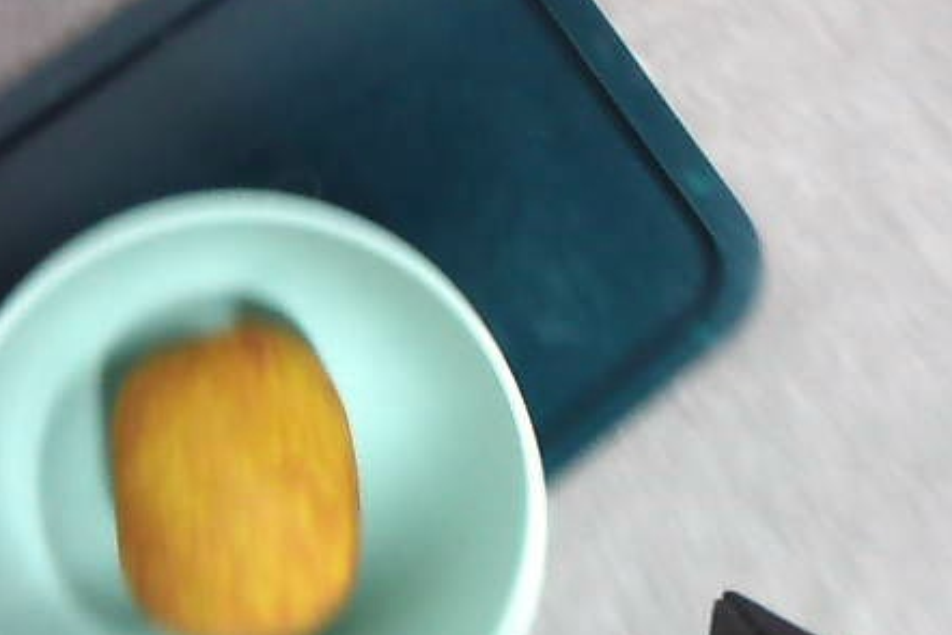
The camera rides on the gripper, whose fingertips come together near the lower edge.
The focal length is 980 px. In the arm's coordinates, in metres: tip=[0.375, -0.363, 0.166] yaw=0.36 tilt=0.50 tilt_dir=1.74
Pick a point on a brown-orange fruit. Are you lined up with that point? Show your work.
Brown-orange fruit: pixel (235, 483)
Going straight down, the gripper lands at: (318, 580)
Gap right in the image ≈ -0.018 m
Gap up in the image ≈ 0.021 m
Image right, in the arm's axes = (cos(yaw), sin(yaw)) = (cos(0.36), sin(0.36)) = (0.936, 0.352)
Image up, in the arm's axes = (-sin(yaw), cos(yaw)) = (-0.352, 0.936)
Move = gap right × image right + gap up × image up = -0.018 × (0.936, 0.352) + 0.021 × (-0.352, 0.936) = (-0.024, 0.013) m
Goal = tip + move = (0.375, -0.363) + (-0.024, 0.013) = (0.351, -0.350) m
Distance to move = √((-0.024)² + 0.013²) = 0.027 m
Lined up (within 0.02 m)? 0.027 ≥ 0.02, so no
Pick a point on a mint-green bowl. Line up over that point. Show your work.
Mint-green bowl: pixel (494, 586)
Going straight down, the gripper lands at: (318, 580)
Gap right in the image ≈ 0.039 m
Gap up in the image ≈ -0.002 m
Image right, in the arm's axes = (cos(yaw), sin(yaw)) = (cos(0.36), sin(0.36)) = (0.936, 0.352)
Image up, in the arm's axes = (-sin(yaw), cos(yaw)) = (-0.352, 0.936)
Move = gap right × image right + gap up × image up = 0.039 × (0.936, 0.352) + (-0.002) × (-0.352, 0.936) = (0.037, 0.012) m
Goal = tip + move = (0.375, -0.363) + (0.037, 0.012) = (0.412, -0.351) m
Distance to move = √(0.037² + 0.012²) = 0.039 m
Already lined up (within 0.02 m)? 0.039 ≥ 0.02, so no
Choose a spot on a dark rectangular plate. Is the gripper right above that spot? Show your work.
Dark rectangular plate: pixel (511, 156)
Going straight down, the gripper lands at: (318, 580)
Gap right in the image ≈ 0.055 m
Gap up in the image ≈ 0.111 m
Image right, in the arm's axes = (cos(yaw), sin(yaw)) = (cos(0.36), sin(0.36)) = (0.936, 0.352)
Image up, in the arm's axes = (-sin(yaw), cos(yaw)) = (-0.352, 0.936)
Move = gap right × image right + gap up × image up = 0.055 × (0.936, 0.352) + 0.111 × (-0.352, 0.936) = (0.012, 0.123) m
Goal = tip + move = (0.375, -0.363) + (0.012, 0.123) = (0.387, -0.240) m
Distance to move = √(0.012² + 0.123²) = 0.124 m
Lined up (within 0.02 m)? 0.124 ≥ 0.02, so no
